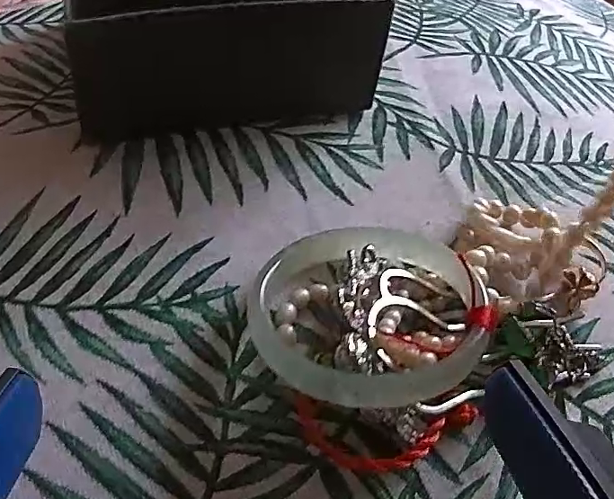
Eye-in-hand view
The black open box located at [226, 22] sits 183 mm from the camera.
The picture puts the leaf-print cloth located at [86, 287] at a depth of 165 mm.
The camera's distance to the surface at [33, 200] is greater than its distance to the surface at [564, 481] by 106 mm.
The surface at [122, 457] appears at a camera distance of 132 mm.
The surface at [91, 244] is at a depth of 176 mm.
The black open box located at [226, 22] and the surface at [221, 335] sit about 108 mm from each other.
